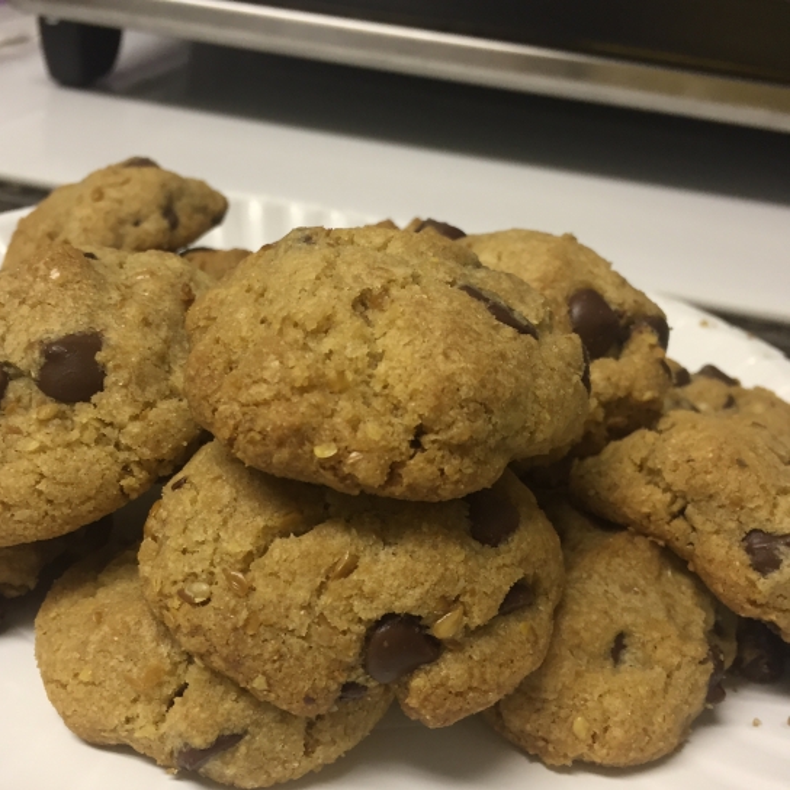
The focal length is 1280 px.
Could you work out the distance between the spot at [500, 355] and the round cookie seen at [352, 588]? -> 3.4 cm
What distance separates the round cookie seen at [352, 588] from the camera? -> 15.7 cm
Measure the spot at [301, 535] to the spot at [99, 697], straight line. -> 3.4 cm
